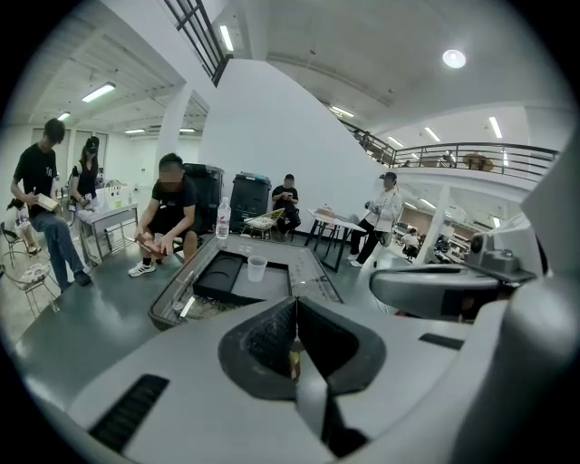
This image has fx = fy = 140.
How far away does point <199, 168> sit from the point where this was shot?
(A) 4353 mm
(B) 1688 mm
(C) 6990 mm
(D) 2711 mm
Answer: (B)
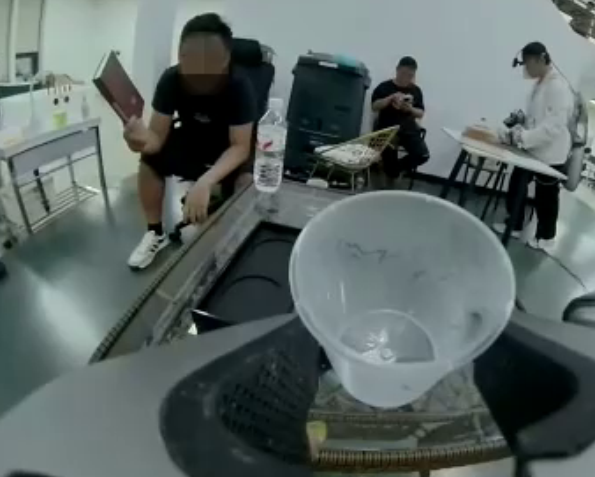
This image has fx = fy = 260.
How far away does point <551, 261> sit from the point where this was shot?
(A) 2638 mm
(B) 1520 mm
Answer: (B)
